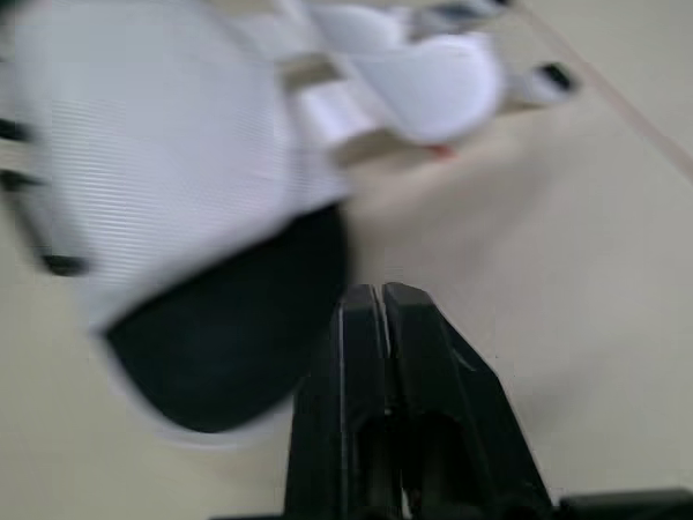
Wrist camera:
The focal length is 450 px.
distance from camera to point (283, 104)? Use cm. 15.8 cm
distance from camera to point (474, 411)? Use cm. 6.3 cm
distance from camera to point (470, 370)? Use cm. 6.9 cm
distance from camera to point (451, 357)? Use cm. 6.9 cm
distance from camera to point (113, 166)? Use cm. 13.3 cm
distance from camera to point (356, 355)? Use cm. 7.1 cm
